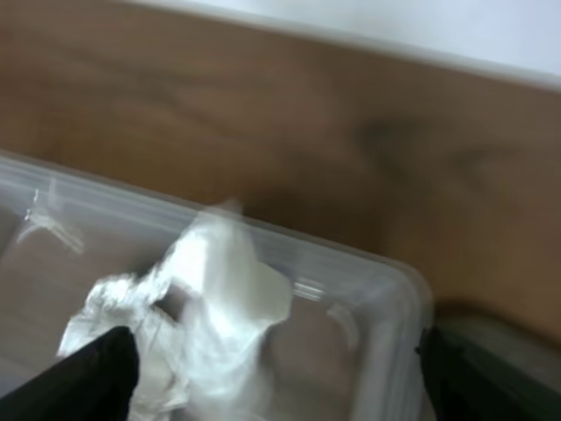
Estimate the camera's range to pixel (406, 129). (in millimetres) Depth: 328 mm.
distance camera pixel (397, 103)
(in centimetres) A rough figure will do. The camera is 34 cm from pixel (397, 103).
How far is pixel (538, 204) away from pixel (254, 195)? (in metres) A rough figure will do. Estimated: 0.22 m.
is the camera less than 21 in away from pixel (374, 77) yes
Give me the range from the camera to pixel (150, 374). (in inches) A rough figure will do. About 9 in from the camera.
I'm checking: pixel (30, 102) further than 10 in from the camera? yes
